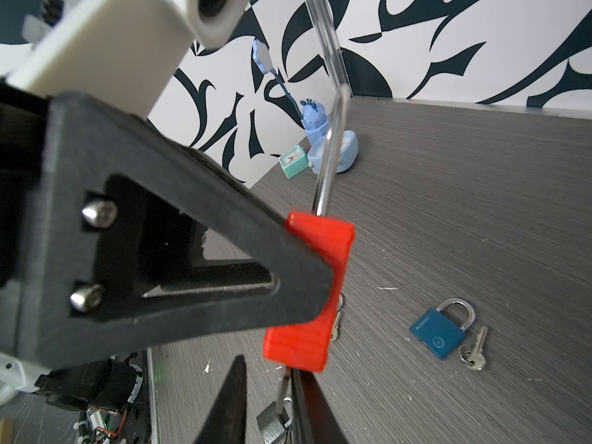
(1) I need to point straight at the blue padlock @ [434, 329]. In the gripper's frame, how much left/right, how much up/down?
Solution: Go 17.5 cm right and 12.1 cm down.
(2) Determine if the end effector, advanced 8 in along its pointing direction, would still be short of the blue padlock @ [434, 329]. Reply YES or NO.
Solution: NO
